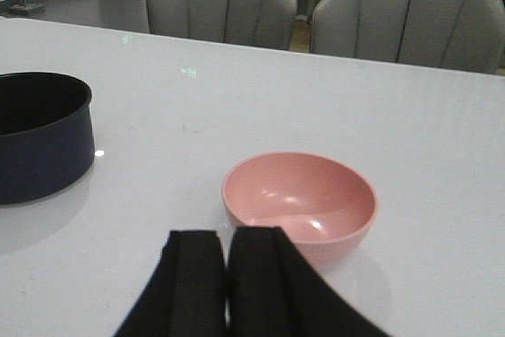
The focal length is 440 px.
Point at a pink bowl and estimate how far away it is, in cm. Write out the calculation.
Location: (304, 194)
Edge pixels: (234, 168), (365, 233)
Apparent size = sqrt((365 - 234)^2 + (233 - 168)^2) = 146 px
Physical size ≈ 13.6 cm
Depth = focal length * physical size / apparent size = 440 * 13.6 / 146 = 41.0 cm
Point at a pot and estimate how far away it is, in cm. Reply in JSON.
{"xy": [0, 156], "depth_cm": 42.6}
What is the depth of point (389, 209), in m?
0.463
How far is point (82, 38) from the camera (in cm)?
97.3
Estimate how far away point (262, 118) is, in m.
0.644
